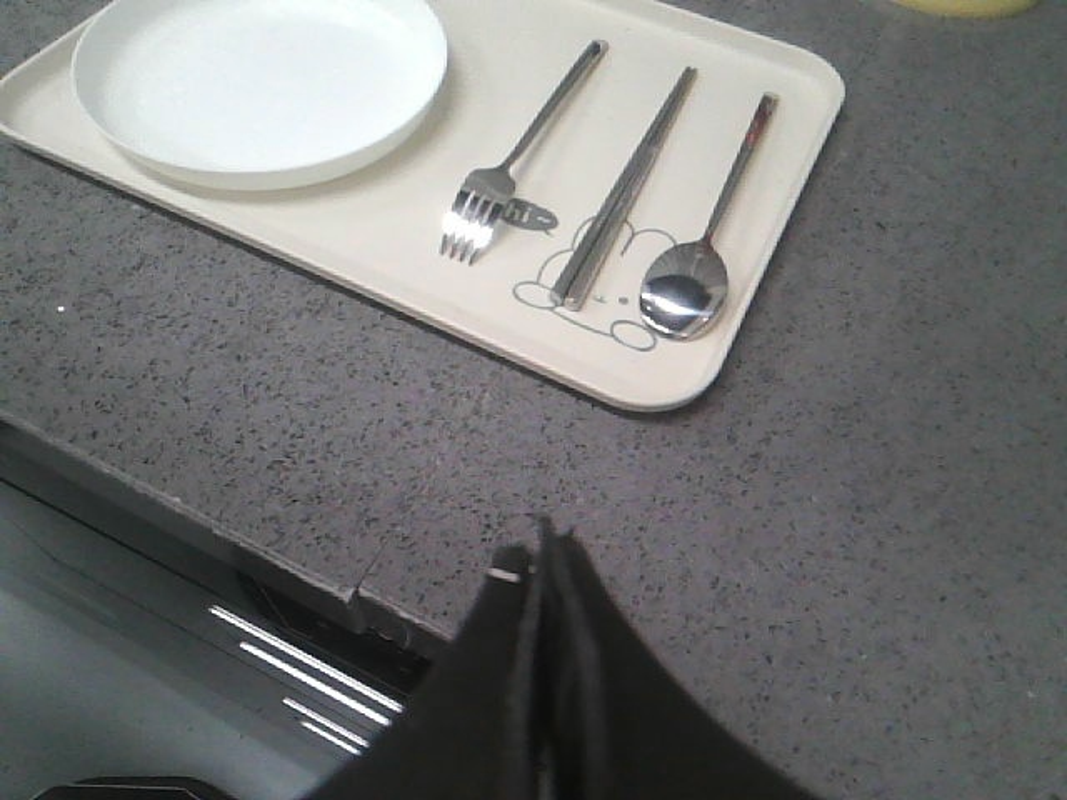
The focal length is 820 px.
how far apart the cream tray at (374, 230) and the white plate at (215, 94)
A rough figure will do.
5 in
